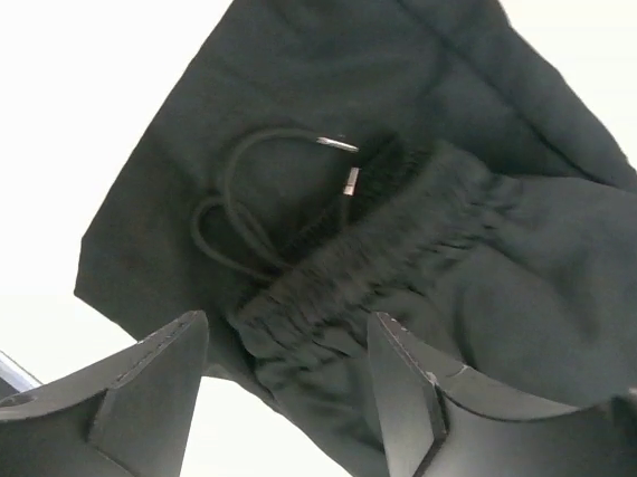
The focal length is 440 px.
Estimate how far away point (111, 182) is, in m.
0.200
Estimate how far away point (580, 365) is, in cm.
24.1
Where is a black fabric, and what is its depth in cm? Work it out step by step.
Location: (405, 69)
Opposite edges: (286, 416), (527, 46)
Span in pixels = sqrt((527 - 286)^2 + (416 - 46)^2) = 442 px
Actual span: about 22.0 cm
Distance = focal length * actual span / span in pixels = 440 * 22.0 / 442 = 21.9 cm
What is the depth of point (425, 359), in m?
0.099
